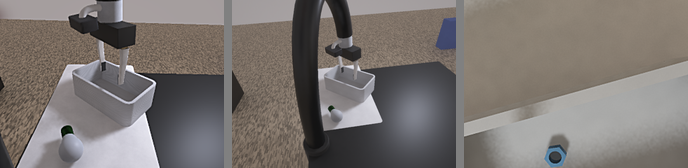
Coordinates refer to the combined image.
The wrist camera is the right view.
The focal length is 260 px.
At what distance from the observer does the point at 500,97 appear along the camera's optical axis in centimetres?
22.2

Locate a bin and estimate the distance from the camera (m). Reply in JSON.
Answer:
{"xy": [603, 165], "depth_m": 0.219}

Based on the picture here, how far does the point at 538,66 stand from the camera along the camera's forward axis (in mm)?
220

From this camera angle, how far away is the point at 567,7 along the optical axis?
0.714ft

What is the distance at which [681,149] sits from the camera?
0.713ft

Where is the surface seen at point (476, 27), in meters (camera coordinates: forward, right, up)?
(0.220, -0.081, 0.046)

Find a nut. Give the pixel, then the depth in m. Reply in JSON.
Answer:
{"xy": [553, 161], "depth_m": 0.215}

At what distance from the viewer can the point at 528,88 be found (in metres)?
0.22

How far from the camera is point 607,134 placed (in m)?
0.22

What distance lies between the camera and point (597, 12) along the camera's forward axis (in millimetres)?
217

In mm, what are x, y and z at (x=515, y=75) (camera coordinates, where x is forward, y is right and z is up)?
(221, -50, 7)

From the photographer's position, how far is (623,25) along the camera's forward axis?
0.22 meters
